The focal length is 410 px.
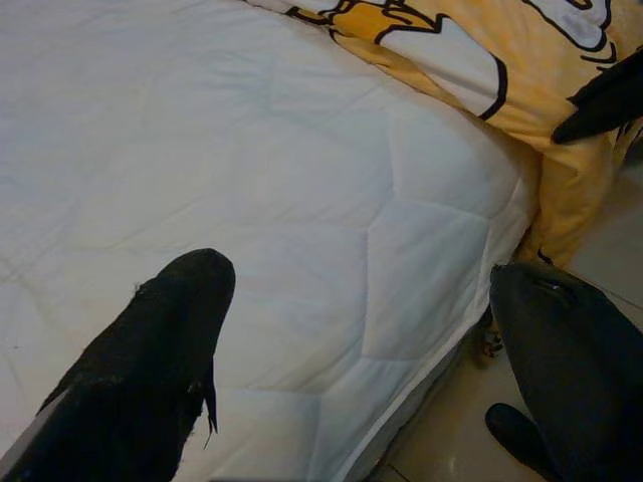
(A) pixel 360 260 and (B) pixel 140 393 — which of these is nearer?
(B) pixel 140 393

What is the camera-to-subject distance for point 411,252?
29.7 centimetres

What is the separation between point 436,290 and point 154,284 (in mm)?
261

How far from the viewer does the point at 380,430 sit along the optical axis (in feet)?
0.990

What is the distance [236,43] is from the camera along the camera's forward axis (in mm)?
399

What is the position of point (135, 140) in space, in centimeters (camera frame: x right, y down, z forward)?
(-15.7, -8.3, 33.8)

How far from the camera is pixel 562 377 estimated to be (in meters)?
0.072

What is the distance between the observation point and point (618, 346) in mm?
65

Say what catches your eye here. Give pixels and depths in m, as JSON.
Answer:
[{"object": "tiled floor", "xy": [452, 432], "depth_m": 0.822}]

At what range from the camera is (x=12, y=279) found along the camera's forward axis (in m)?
0.274

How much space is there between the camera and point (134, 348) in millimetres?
62

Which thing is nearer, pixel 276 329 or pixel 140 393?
pixel 140 393

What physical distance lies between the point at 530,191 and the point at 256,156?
0.241 meters

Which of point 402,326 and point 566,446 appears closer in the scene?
point 566,446

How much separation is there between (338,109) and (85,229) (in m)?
0.214

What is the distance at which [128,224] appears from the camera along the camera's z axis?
0.958ft

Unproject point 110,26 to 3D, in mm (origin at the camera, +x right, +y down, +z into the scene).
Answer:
(-232, -230, 439)

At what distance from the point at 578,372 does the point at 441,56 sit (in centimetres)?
31.0
